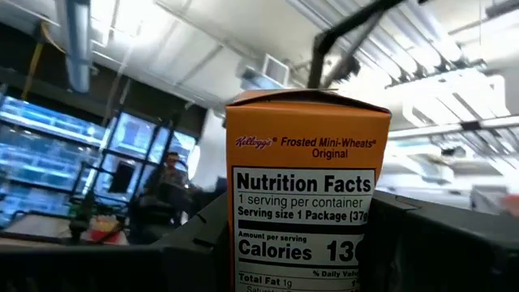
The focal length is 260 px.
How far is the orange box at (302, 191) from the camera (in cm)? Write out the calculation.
Physical size ≈ 3.7 cm
Edge pixels: (229, 191), (373, 191)
Size in pixels = 373 - 229 = 144 px
Depth = focal length * physical size / size in pixels = 260 * 3.7 / 144 = 6.7 cm
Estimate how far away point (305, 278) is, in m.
0.070
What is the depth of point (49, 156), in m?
3.306
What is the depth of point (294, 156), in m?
0.066
